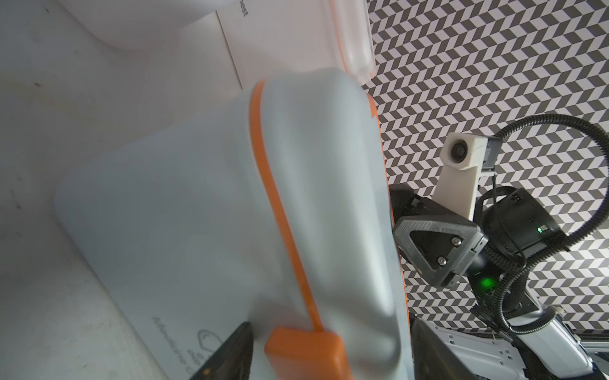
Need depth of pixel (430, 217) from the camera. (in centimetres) 17.8 cm
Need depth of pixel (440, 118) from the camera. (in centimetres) 58.0 cm
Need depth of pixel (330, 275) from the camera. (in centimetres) 7.4 cm
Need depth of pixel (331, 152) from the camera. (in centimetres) 6.5 cm
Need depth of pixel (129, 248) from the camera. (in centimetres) 10.6 cm
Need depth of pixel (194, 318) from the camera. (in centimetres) 10.3 cm
